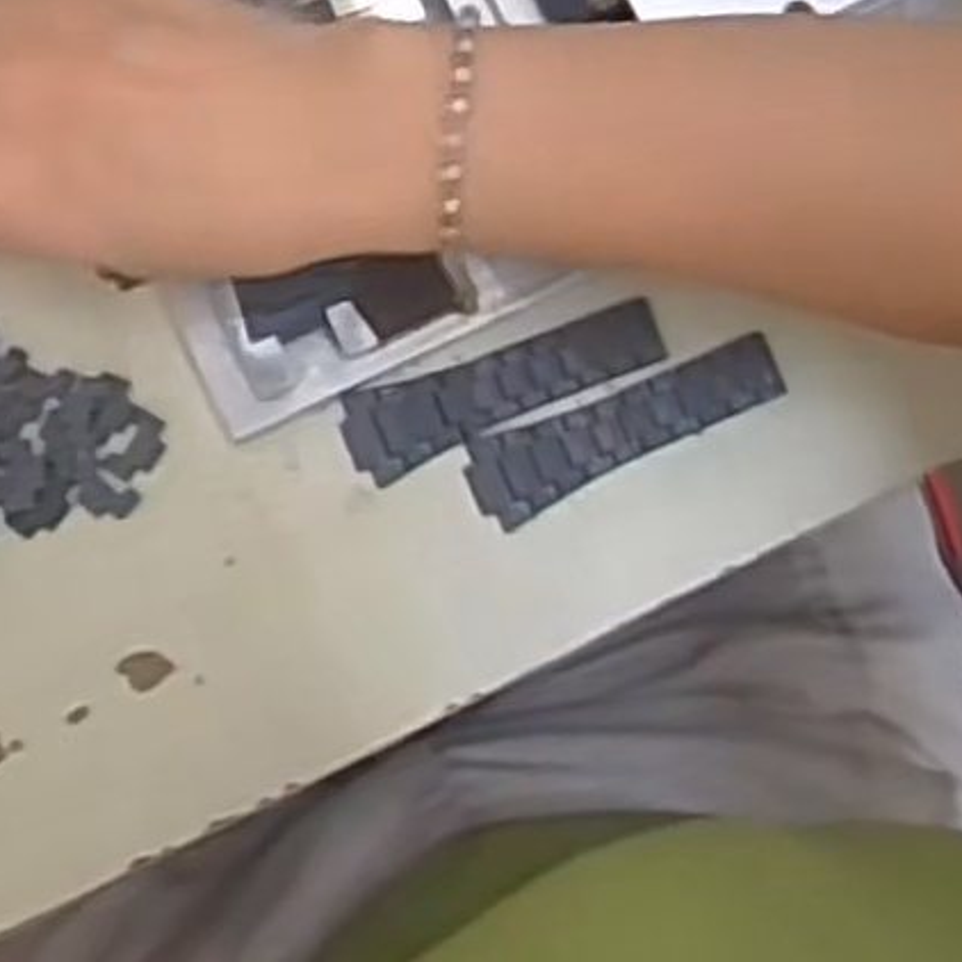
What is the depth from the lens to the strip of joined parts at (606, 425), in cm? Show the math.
Edges: (472, 492), (781, 374)
Actual size across the line of sight ≈ 8.7 cm
Apparent size = √((781 - 472)² + (492 - 374)²) = 331 px
Focal length ≈ 1670 px
Depth = focal length × actual size / apparent size = 1670 × 8.7 / 331 = 43.9 cm
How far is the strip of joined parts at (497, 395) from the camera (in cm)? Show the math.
Edges: (346, 447), (657, 323)
Actual size across the line of sight ≈ 8.8 cm
Apparent size = √((657 - 346)² + (447 - 323)²) = 335 px
Depth = focal length × actual size / apparent size = 1670 × 8.8 / 335 = 43.9 cm
